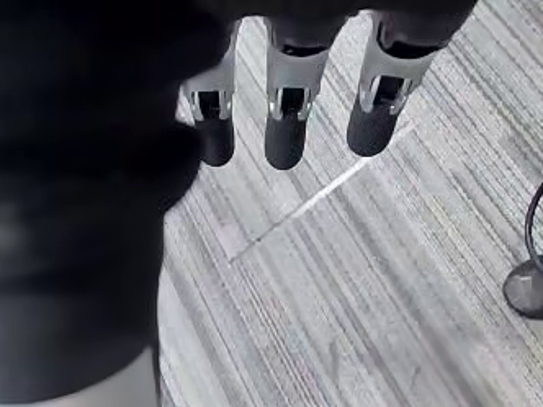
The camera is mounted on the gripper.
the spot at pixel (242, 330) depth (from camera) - 69.7 cm.
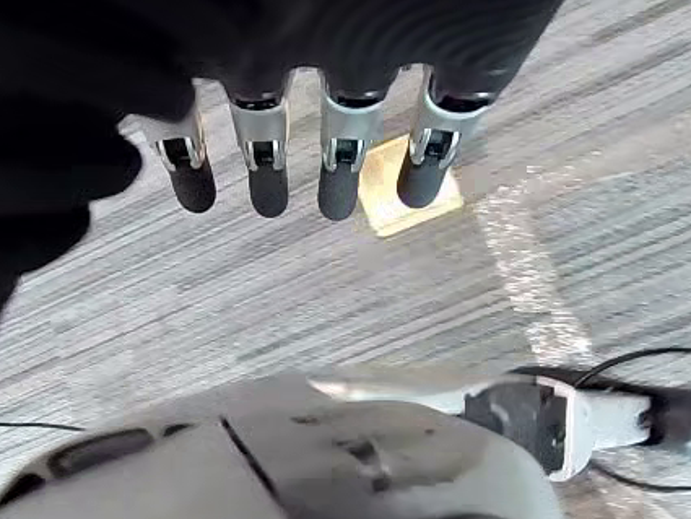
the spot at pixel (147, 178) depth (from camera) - 69.9 cm.
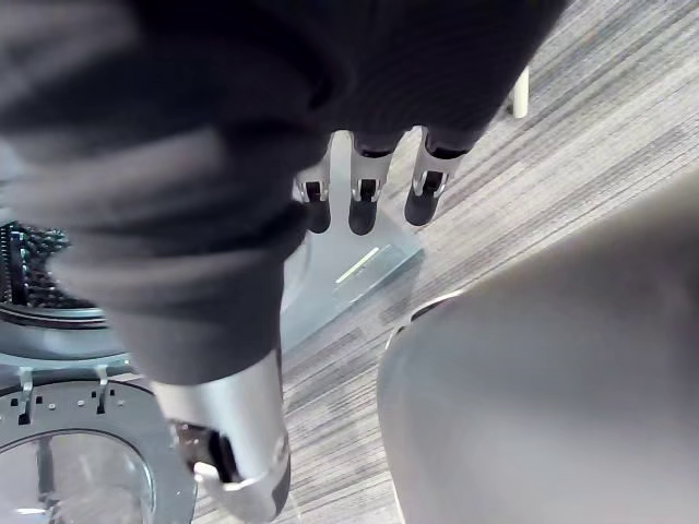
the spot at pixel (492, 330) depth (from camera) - 13.7 cm.
